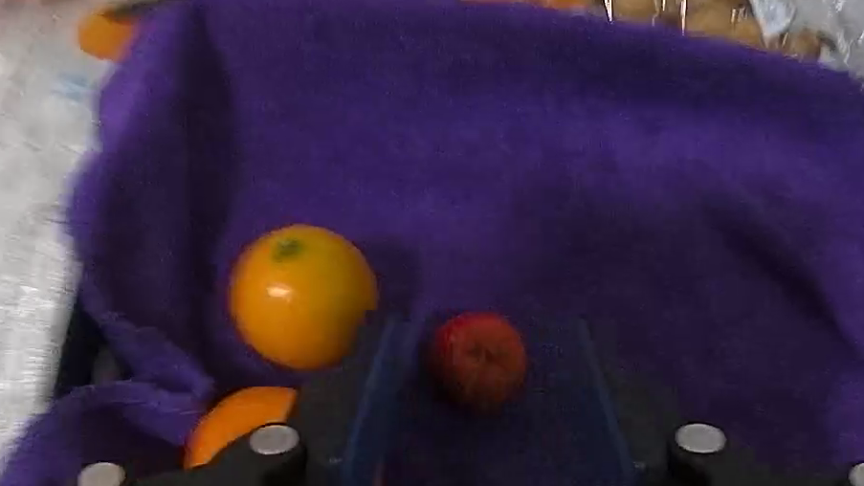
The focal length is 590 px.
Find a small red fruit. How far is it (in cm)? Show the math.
Location: (476, 360)
Edge pixels: (441, 384), (520, 333)
Span in the image = sqrt((520 - 441)**2 + (384 - 333)**2) = 94 px
Physical span ~ 2.2 cm
Distance = focal length * physical span / span in the image = 590 * 2.2 / 94 = 13.8 cm
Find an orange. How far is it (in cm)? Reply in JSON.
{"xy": [302, 295], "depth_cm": 12.0}
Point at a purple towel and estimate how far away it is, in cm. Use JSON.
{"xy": [543, 165], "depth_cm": 19.3}
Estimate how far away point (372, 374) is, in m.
0.094
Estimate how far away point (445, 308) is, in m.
0.155
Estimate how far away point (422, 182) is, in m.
0.180
